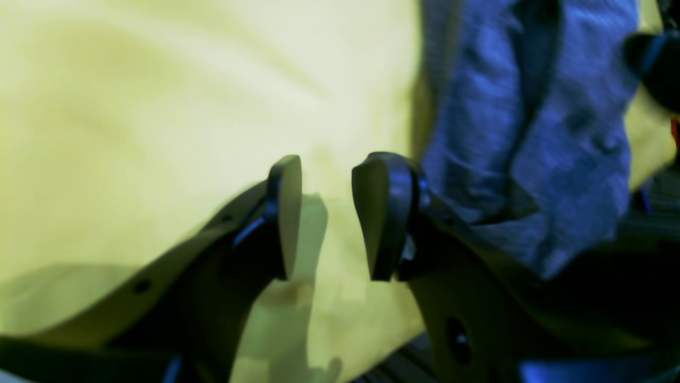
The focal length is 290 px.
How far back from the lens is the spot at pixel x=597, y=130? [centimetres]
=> Looking through the camera, the spot at pixel x=597, y=130 is about 18.3 cm away.
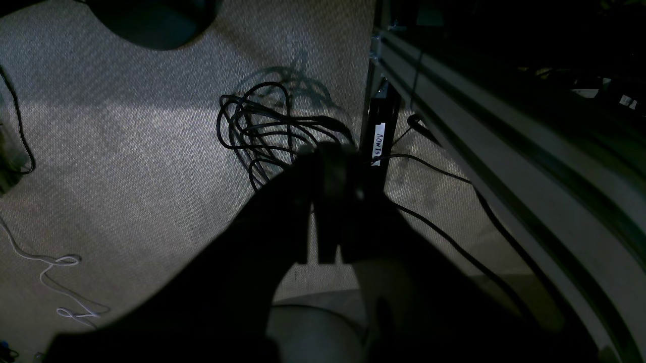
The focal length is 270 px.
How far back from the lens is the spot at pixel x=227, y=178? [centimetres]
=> Looking through the camera, the spot at pixel x=227, y=178 is about 75.6 cm away.
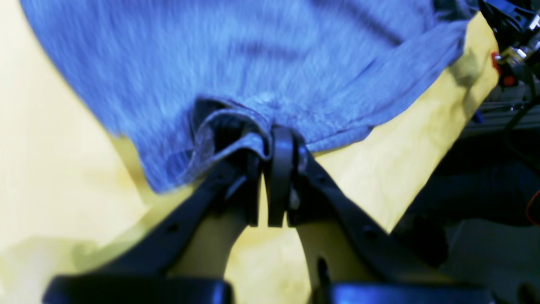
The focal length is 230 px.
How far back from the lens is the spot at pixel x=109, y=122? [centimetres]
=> Looking through the camera, the spot at pixel x=109, y=122 is about 12.7 cm away.
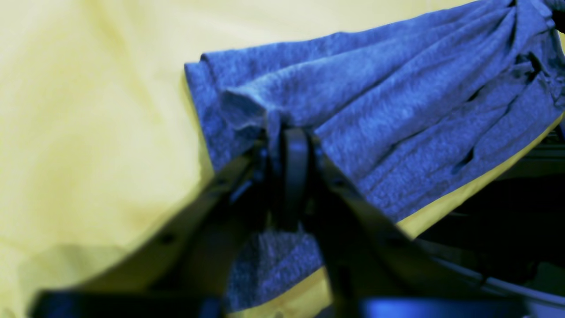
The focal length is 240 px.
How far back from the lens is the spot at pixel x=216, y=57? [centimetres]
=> Looking through the camera, the spot at pixel x=216, y=57 is about 13.9 cm away.
